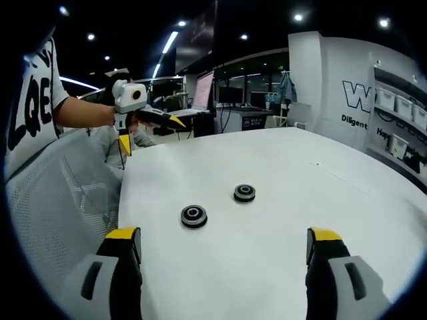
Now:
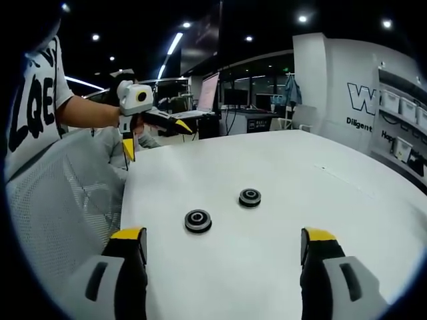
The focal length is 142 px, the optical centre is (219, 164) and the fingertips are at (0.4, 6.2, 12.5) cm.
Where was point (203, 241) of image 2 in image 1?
[199, 237]
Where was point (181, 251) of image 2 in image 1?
[177, 247]
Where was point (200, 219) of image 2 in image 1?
[196, 214]
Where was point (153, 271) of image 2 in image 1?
[147, 270]
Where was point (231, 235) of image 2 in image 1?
[227, 229]
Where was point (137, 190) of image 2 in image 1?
[132, 189]
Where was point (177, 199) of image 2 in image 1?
[172, 197]
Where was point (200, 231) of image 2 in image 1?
[195, 226]
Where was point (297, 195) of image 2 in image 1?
[292, 191]
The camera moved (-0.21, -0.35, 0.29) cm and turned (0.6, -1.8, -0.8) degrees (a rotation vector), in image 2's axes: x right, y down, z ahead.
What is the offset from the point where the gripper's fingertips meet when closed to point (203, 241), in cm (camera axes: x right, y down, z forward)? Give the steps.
Same point in image 1: (199, 237)
Lens distortion: too large to triangulate
Depth by eye ≈ 18.7 cm
Right of the camera ≈ -2.4 cm
Down from the camera ≈ 11.5 cm
From the fingertips = (right, down, depth) - fingertips = (-2.4, 11.5, 18.7) - (0.4, 6.2, 12.5) = (-2.8, 5.3, 6.2) cm
Would closing now pinch that exact spot? no
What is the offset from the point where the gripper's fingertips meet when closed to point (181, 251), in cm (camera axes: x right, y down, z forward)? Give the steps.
Same point in image 1: (177, 247)
Lens distortion: too large to triangulate
Depth by eye ≈ 16.8 cm
Right of the camera ≈ -5.4 cm
Down from the camera ≈ 12.4 cm
From the fingertips = (right, down, depth) - fingertips = (-5.4, 12.4, 16.8) - (0.4, 6.2, 12.5) = (-5.8, 6.2, 4.3) cm
Would closing now pinch that exact spot? no
